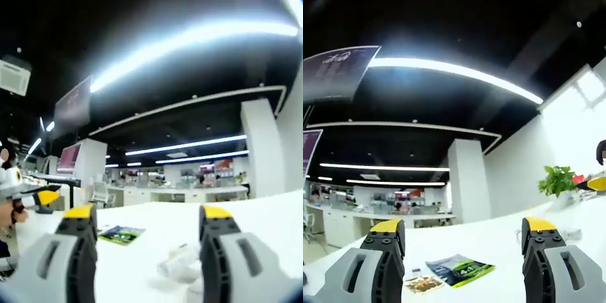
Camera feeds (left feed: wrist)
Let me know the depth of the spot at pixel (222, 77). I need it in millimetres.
The spot at pixel (222, 77) sits about 2020 mm away.
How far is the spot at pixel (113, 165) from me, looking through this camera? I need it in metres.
Looks like 5.430 m.
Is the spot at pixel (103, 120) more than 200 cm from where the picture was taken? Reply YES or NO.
YES
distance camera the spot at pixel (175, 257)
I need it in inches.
The spot at pixel (175, 257) sits about 6.6 in away.
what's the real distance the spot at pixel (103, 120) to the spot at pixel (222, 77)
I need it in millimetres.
Roughly 3367 mm in a straight line.
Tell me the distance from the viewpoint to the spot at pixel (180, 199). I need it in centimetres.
314.5 cm.
